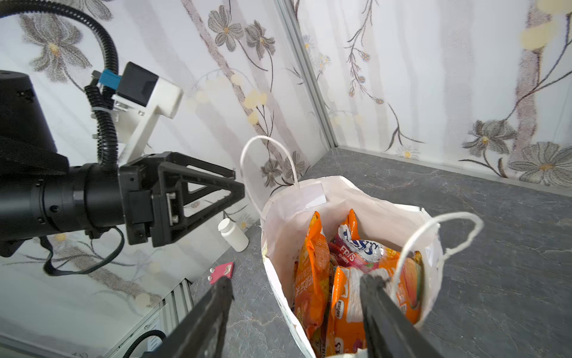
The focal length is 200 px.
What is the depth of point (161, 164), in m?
0.174
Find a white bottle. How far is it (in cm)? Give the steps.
Location: (233, 233)
Edge pixels: (221, 221), (245, 248)
Apparent size = sqrt((245 - 221)^2 + (248 - 221)^2) = 36 px
True size: about 11.5 cm
Depth = focal length * true size / apparent size = 200 * 11.5 / 36 = 63.9 cm
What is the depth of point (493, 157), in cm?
48.4
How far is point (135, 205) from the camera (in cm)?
17.0
